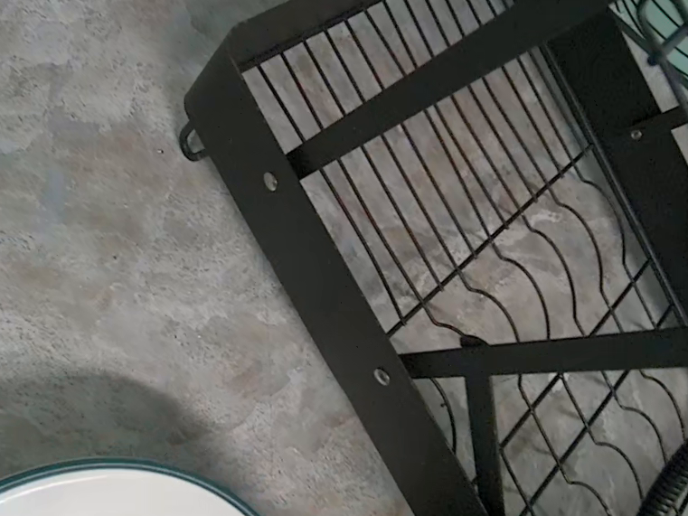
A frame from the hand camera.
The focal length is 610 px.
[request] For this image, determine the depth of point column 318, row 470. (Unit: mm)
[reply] Looks like 312 millimetres.
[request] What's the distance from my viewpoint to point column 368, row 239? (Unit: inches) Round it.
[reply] 14 inches from the camera.
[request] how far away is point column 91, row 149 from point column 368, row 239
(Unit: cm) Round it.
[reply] roughly 16 centimetres
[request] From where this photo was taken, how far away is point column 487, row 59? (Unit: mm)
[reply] About 183 millimetres from the camera.
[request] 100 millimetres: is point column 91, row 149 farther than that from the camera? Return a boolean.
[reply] true
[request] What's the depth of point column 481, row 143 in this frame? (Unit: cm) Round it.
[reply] Depth: 43 centimetres.
